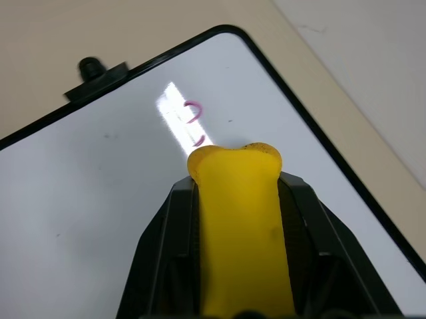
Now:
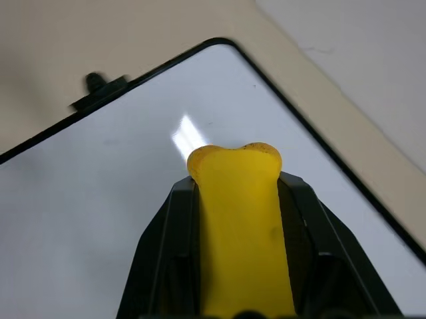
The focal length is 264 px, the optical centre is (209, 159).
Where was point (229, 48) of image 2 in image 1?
[234, 38]
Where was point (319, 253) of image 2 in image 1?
on the gripper
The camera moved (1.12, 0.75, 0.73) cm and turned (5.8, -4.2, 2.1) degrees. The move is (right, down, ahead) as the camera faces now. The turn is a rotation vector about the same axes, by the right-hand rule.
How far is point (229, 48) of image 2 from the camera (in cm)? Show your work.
Same point in image 1: (234, 38)
Lens distortion: small
With the camera's turn undone = (234, 38) rotated by (-5.8, 4.2, -2.1) degrees = (248, 67)
Disparity in x = 248 − 229 = 19 px
Pixels from centre = 248 − 209 = 39 px
Depth = (focal length × move right − pixels from centre × move ahead) ÷ disparity = (264 × 1.12 − 39 × 0.73) ÷ 19 = (295.68 − 28.47) ÷ 19 = 267.21 ÷ 19 = 14.1 cm
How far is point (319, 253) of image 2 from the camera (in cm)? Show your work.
Same point in image 1: it moves with the camera, so can't triangulate
Estimated depth ≈ 6.2 cm
